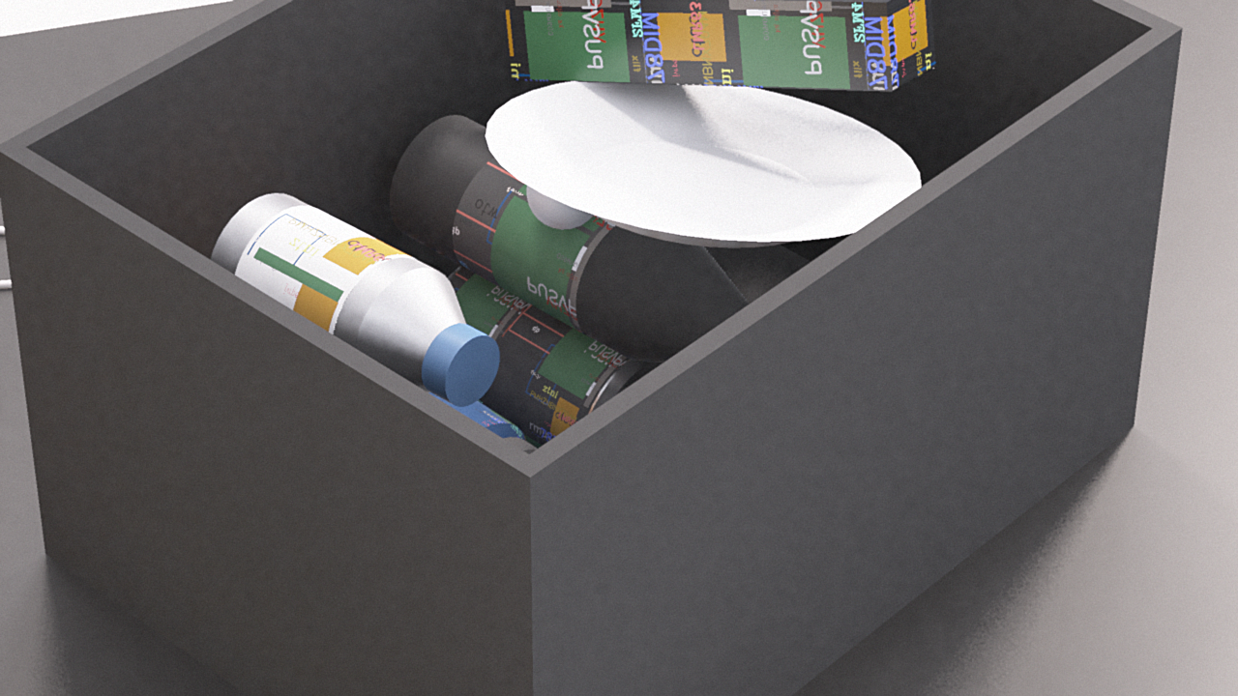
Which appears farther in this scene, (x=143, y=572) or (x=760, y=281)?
(x=760, y=281)

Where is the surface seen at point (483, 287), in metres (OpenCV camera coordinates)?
(-0.061, -0.027, 1.623)

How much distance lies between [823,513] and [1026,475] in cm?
16.0

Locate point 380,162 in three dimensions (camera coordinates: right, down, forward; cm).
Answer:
(-10.8, -8.4, 163.9)

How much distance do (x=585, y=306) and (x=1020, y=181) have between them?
20.0 centimetres

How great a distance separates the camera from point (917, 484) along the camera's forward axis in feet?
5.017

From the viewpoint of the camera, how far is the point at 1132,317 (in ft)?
5.300

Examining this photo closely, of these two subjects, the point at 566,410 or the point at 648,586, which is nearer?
the point at 648,586

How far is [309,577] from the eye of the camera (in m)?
1.442

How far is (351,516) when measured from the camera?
4.587 feet

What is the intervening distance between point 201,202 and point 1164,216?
511 millimetres

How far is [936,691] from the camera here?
5.016ft

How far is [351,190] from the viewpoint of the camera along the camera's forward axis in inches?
64.24

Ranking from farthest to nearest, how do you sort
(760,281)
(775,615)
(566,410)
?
(760,281) > (566,410) > (775,615)

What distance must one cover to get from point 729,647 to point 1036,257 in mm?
213

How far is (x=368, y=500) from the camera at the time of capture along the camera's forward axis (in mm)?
1383

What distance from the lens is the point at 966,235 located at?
1.466 m
